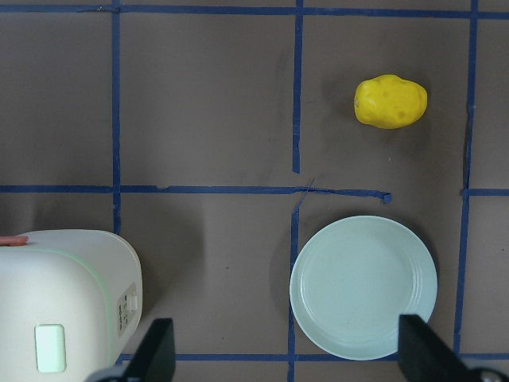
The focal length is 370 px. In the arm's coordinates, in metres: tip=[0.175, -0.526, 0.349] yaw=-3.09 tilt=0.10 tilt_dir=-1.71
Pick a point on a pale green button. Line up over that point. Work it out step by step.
Pale green button: pixel (50, 337)
Spot straight below the gripper: (261, 230)
Offset right in the picture: about -0.194 m
Offset up in the picture: about -0.069 m
Picture right, in the arm's axes = (cos(yaw), sin(yaw)) = (cos(-3.09), sin(-3.09)) = (-0.999, -0.052)
Picture up, in the arm's axes = (-sin(yaw), cos(yaw)) = (0.052, -0.999)
Move = offset right * picture right + offset up * picture up = -0.194 * (-0.999, -0.052) + (-0.069) * (0.052, -0.999) = (0.190, 0.079) m
New position = tip + move = (0.175, -0.526) + (0.190, 0.079) = (0.365, -0.447) m
Distance to move = sqrt(0.190^2 + 0.079^2) = 0.206 m
Already lined up (within 0.02 m)? 0.206 >= 0.02, so no
